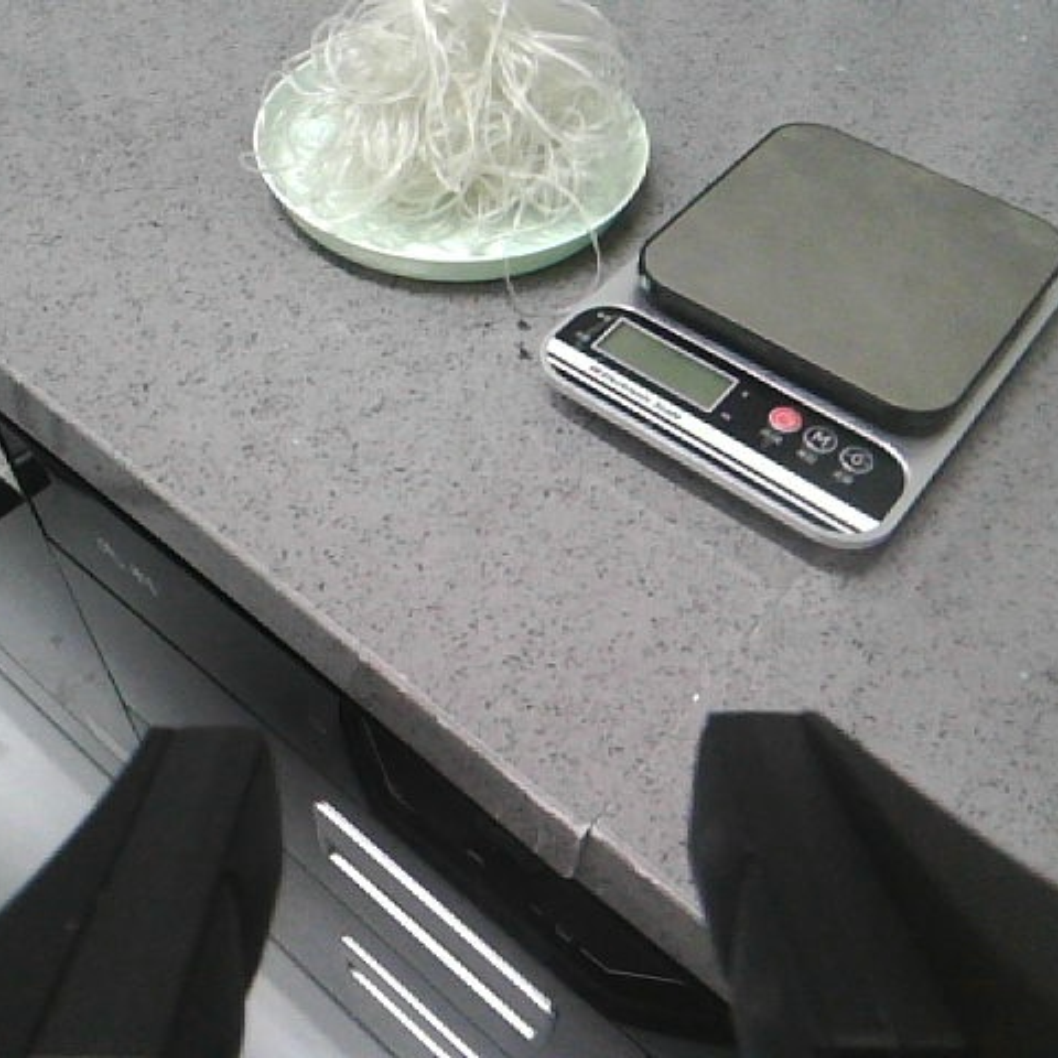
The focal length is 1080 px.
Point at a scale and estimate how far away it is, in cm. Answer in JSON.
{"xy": [812, 331], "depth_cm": 41.7}
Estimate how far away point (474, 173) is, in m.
0.473
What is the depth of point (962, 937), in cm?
8.1
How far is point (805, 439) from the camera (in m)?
0.401
